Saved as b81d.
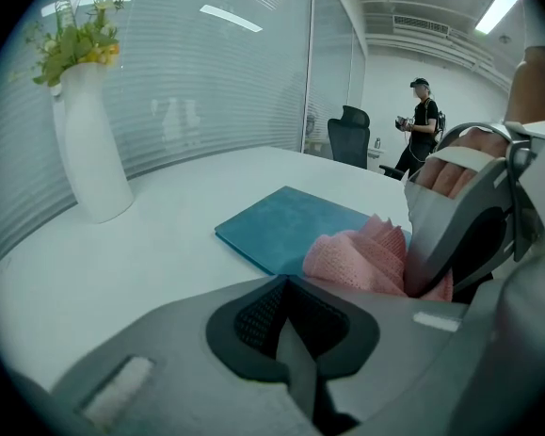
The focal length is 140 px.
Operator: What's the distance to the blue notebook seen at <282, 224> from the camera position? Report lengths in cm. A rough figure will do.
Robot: 18 cm.
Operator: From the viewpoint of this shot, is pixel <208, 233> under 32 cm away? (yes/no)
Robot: Yes.
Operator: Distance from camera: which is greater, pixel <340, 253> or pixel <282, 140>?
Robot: Pixel <282, 140>.
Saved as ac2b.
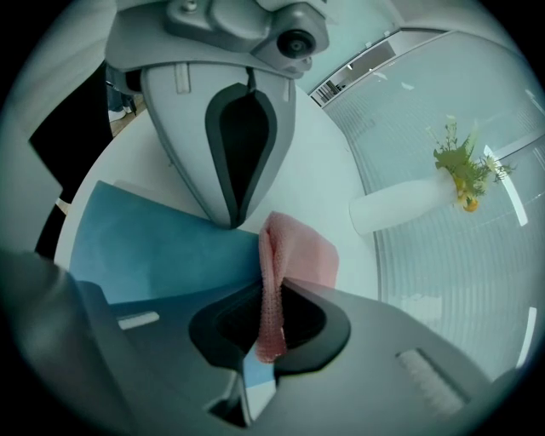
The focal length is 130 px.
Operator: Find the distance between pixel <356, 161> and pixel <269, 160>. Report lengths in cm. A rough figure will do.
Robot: 70 cm.
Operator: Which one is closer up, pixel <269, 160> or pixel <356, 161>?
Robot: Pixel <269, 160>.
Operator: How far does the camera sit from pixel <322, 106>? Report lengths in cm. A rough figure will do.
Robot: 101 cm.
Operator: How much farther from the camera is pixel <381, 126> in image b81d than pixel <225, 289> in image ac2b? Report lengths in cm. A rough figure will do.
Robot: 173 cm.
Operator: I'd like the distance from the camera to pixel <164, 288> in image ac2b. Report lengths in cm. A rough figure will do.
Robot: 7 cm.
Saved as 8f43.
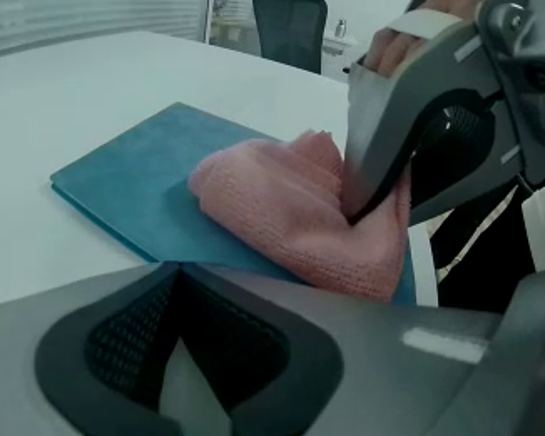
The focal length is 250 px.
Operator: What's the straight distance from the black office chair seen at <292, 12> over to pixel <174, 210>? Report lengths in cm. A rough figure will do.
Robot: 129 cm.
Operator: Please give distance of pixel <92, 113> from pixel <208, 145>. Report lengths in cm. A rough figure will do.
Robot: 13 cm.
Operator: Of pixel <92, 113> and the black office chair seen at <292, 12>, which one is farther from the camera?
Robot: The black office chair seen at <292, 12>.
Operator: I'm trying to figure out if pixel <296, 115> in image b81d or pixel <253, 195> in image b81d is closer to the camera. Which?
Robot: Pixel <253, 195> in image b81d.
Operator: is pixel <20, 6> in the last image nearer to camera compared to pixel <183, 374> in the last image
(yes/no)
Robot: No.
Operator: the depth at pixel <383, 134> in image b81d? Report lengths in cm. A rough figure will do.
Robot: 185 cm.
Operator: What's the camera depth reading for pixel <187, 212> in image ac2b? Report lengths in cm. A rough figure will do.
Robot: 9 cm.
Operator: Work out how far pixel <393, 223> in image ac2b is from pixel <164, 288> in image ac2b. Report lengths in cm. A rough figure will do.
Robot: 39 cm.
